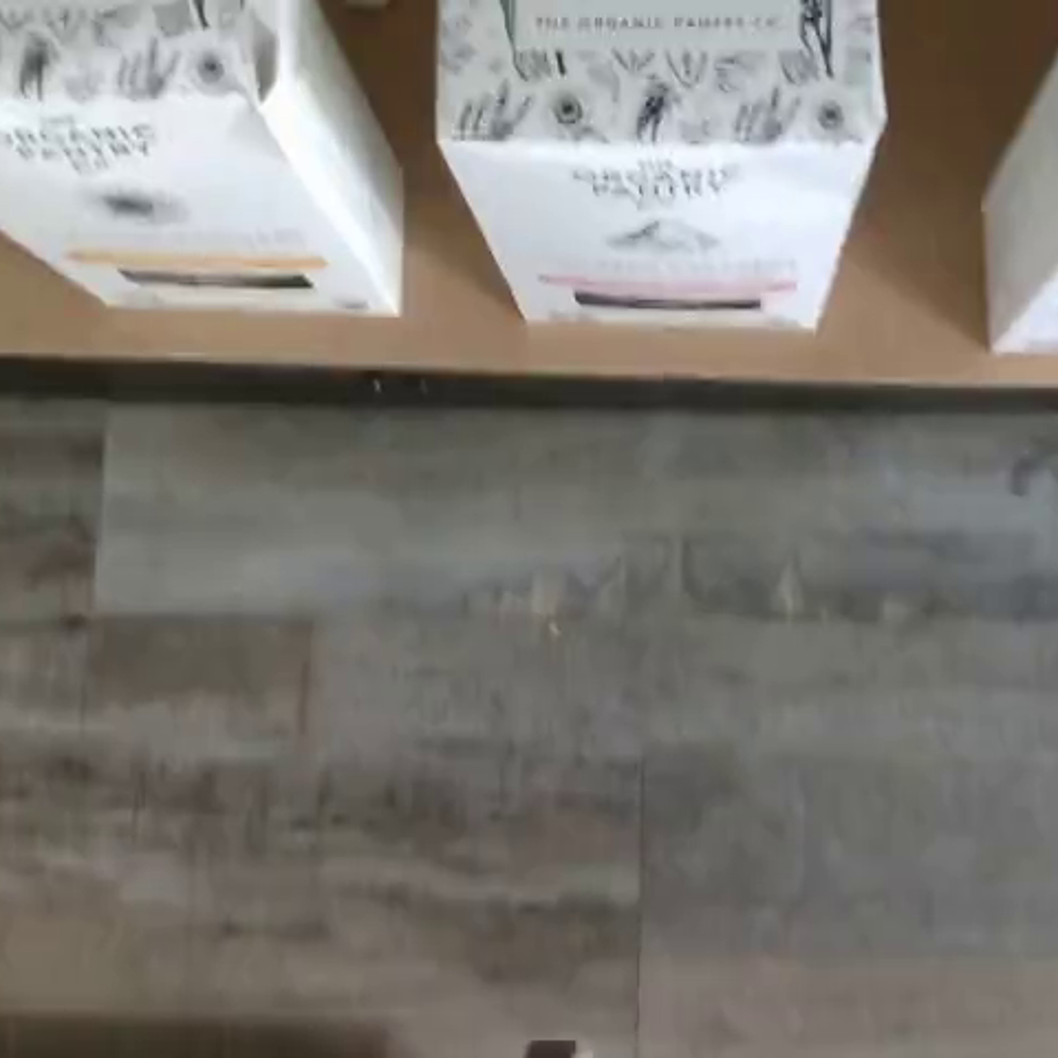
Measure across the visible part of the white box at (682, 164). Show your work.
Real size ~ 11.8 cm
Endpoints: (450, 164), (869, 164)
Apparent size = 869 - 450 = 419 px
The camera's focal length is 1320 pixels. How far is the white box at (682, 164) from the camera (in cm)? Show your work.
Distance = focal length * real size / apparent size = 1320 * 11.8 / 419 = 37.2 cm
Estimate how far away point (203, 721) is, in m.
0.592
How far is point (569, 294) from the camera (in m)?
0.499
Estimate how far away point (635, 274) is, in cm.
46.7
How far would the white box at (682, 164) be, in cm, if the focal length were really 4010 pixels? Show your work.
Distance = focal length * real size / apparent size = 4010 * 11.8 / 419 = 112.9 cm
